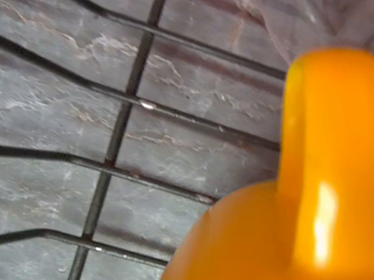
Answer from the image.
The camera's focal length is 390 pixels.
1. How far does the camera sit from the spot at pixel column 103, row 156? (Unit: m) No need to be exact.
Roughly 0.17m from the viewpoint.
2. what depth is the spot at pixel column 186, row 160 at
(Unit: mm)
Somewhere near 170mm.
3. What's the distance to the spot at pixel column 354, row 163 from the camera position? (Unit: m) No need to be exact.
It's roughly 0.06m from the lens.
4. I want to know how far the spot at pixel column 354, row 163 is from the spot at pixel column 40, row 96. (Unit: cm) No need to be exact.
approx 14cm
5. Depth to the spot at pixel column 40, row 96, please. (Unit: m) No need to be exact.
That's 0.18m.
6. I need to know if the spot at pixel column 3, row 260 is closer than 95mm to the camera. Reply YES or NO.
NO
